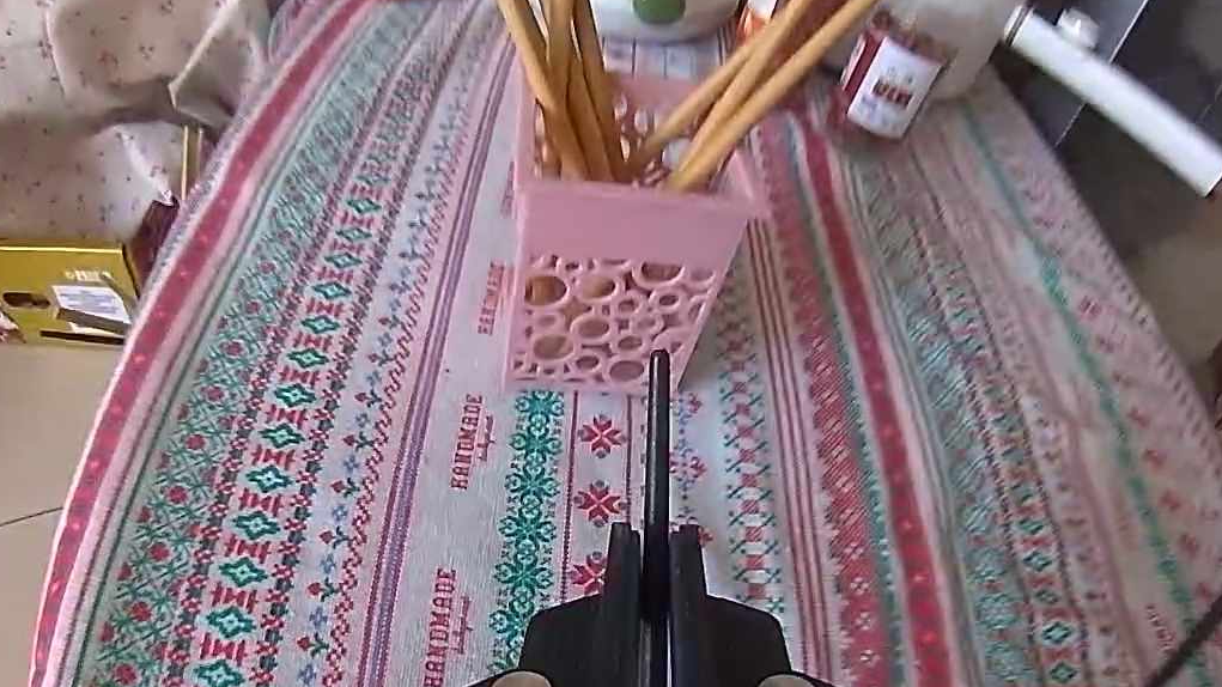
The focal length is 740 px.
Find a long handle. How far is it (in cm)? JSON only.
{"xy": [1187, 151], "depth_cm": 45.0}
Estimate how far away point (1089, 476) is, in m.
0.337
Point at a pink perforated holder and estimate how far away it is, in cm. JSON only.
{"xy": [615, 271], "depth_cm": 24.4}
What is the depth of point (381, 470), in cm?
25.1
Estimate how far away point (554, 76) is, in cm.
24.0
